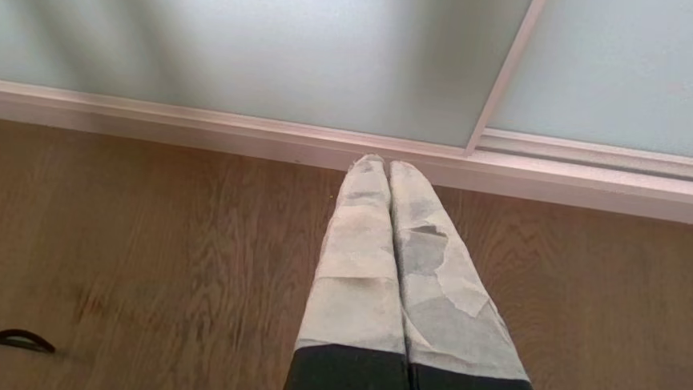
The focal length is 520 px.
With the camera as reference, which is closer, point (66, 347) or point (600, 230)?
point (66, 347)

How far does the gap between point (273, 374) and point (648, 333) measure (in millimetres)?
564

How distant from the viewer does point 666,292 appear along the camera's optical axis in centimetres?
80.6

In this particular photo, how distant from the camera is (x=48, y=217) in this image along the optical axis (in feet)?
2.518

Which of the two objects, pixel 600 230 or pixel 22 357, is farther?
pixel 600 230

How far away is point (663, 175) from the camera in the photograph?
767mm

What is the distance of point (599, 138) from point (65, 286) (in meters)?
0.776

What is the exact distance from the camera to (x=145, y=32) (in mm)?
633

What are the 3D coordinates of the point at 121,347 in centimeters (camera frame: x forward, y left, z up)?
(69.0, 30.9, -21.0)

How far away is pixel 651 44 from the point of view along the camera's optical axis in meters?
0.541

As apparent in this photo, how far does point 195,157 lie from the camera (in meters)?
0.831

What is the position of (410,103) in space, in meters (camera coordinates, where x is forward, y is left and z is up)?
(0.687, -0.084, 0.121)

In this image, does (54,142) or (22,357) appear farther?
(54,142)

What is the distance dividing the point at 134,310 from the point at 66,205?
209 mm

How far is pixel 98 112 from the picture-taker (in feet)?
2.607

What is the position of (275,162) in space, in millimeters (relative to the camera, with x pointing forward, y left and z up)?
(836, 116, 53)

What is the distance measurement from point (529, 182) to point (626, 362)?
30.0 centimetres

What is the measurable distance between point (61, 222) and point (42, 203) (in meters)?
0.047

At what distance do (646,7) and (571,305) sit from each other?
1.490 ft

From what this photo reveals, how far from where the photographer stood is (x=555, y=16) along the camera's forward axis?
20.71 inches

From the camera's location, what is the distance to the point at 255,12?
58.2 centimetres
